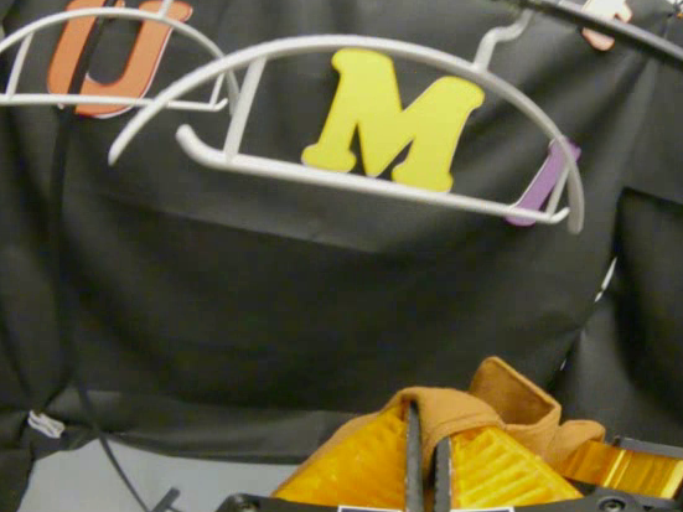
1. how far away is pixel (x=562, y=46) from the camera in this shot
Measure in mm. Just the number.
685
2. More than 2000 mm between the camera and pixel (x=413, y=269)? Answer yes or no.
No.
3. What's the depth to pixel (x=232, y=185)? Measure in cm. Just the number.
70.8
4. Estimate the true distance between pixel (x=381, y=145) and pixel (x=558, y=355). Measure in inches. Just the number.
33.1
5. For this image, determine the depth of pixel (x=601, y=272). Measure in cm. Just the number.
91.3
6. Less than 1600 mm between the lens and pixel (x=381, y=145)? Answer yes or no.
Yes.
